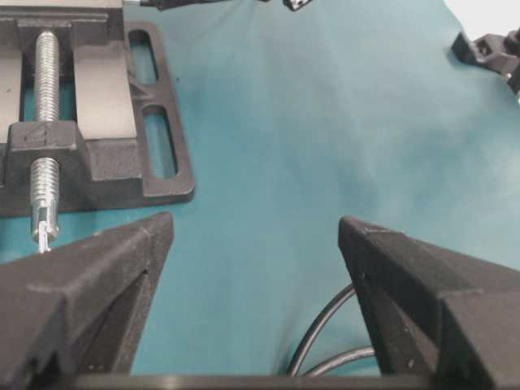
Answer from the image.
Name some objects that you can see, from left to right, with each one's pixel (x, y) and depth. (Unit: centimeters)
1. black metal clamp: [102, 156]; 30.2 cm
2. black cable: [310, 335]; 26.6 cm
3. black cable: [342, 358]; 26.4 cm

